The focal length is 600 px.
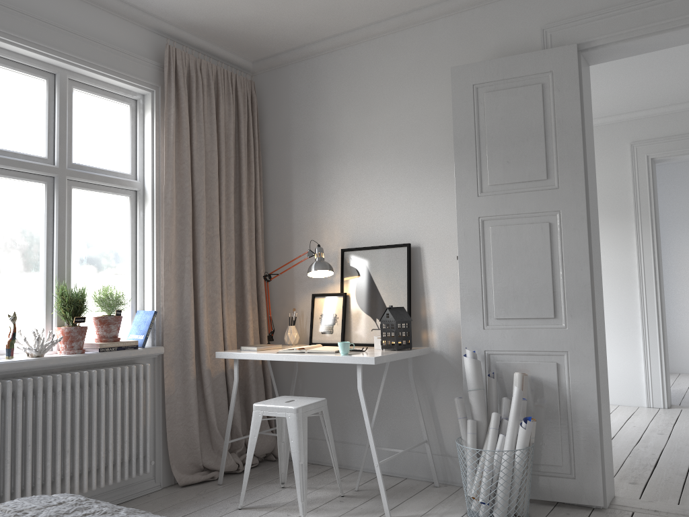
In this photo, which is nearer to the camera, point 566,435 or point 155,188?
point 566,435

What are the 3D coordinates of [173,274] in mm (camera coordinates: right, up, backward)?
(-1019, -110, -3550)

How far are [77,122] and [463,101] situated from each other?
215 centimetres

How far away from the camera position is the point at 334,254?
12.8 ft

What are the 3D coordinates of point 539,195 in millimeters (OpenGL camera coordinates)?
(1020, 317, -3113)

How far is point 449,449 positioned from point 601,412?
0.87m

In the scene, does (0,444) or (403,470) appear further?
(403,470)

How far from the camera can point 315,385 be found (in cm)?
395

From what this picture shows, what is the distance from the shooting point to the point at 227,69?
4183 mm

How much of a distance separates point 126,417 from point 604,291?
457 centimetres

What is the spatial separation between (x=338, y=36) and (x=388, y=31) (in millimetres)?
342

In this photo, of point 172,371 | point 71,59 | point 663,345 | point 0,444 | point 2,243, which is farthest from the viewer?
point 663,345

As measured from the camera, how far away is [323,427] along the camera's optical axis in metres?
3.28

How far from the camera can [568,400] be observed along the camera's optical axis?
300 cm

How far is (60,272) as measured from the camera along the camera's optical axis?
3127mm

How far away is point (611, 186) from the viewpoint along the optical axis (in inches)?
230

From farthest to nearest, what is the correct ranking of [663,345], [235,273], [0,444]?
[663,345]
[235,273]
[0,444]

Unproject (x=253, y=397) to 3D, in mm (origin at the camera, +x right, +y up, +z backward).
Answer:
(-591, -914, -3866)

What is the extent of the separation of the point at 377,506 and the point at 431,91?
236 centimetres

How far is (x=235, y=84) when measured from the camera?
414 centimetres

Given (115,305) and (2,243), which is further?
(115,305)

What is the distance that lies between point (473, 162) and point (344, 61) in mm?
1252

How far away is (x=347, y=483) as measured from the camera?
346cm
